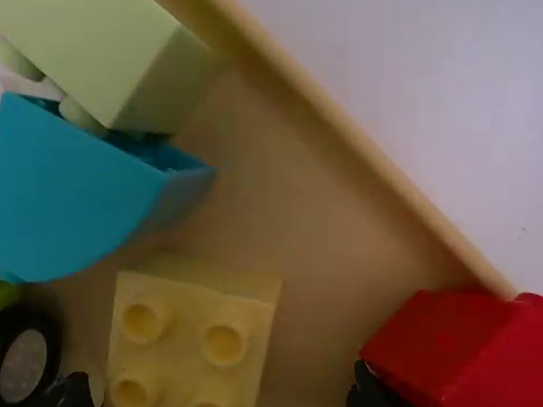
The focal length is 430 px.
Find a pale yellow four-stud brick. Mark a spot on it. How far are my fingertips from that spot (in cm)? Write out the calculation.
Where the fingertips would meet: at (218, 397), depth: about 9.5 cm
Pale yellow four-stud brick: at (190, 358), depth: about 8.6 cm
Forward = object depth - fingertip depth = 8.6 - 9.5 = -0.9 cm
Right of the fingertips: about -0.6 cm
Down from the fingertips: about -1.1 cm
Total distance = sqrt(forward^2 + right^2 + down^2) = sqrt((-0.9)^2 + (-0.6)^2 + (-1.1)^2) = 1.5 cm
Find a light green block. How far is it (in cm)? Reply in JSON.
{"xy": [92, 43], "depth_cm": 6.8}
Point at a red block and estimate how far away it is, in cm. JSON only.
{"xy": [479, 371], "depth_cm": 6.4}
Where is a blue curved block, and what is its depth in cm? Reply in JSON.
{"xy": [62, 191], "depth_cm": 7.4}
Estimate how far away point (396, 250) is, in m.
0.093
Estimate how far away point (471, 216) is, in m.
0.090
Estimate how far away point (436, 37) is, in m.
0.084
